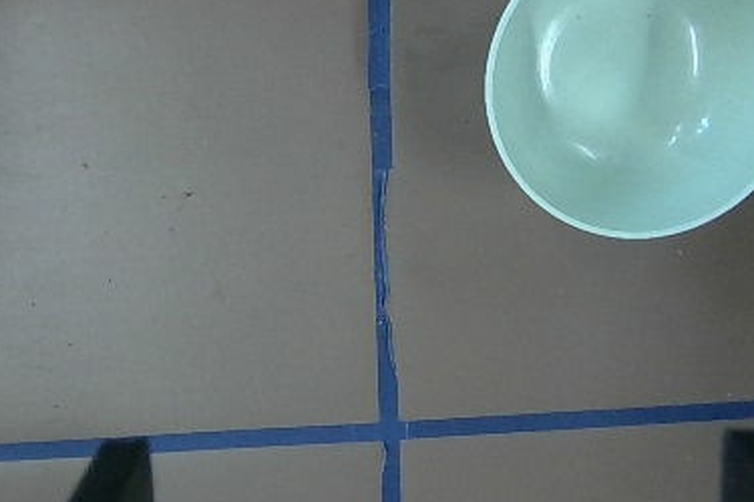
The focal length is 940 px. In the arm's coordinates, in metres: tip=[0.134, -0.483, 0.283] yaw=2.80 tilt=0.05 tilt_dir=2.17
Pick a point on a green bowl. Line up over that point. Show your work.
Green bowl: pixel (646, 89)
Going straight down, the gripper lands at: (366, 155)
Error right in the picture ≈ 0.134 m
Error up in the picture ≈ 0.030 m
Picture right, in the arm's axes = (cos(yaw), sin(yaw)) = (cos(2.80), sin(2.80)) = (-0.942, 0.335)
Picture up, in the arm's axes = (-sin(yaw), cos(yaw)) = (-0.335, -0.942)
Move = error right × picture right + error up × picture up = 0.134 × (-0.942, 0.335) + 0.030 × (-0.335, -0.942) = (-0.136, 0.017) m
Target = tip + move = (0.134, -0.483) + (-0.136, 0.017) = (-0.002, -0.466) m
Length of the move = √((-0.136)² + 0.017²) = 0.137 m
Already lined up (within 0.02 m)? 0.137 ≥ 0.02, so no
